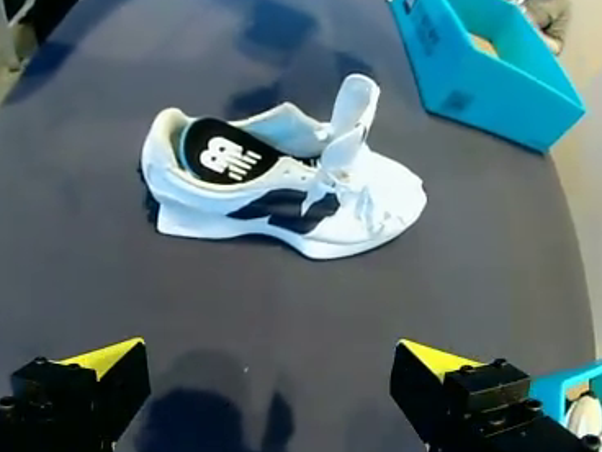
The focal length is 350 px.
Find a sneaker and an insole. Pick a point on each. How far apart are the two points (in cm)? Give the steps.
Sneaker: pixel (282, 180), depth ≈ 27.1 cm
Insole: pixel (218, 154), depth ≈ 28.6 cm
Difference in the image plane ≈ 5.9 cm
Depth difference = 28.6 - 27.1 = 1.5 cm
Distance = √(difference in the image plane² + depth difference²) = √(5.9² + 1.5²) = 6.1 cm
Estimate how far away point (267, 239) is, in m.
0.351
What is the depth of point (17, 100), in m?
0.378
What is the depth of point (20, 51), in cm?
141.9
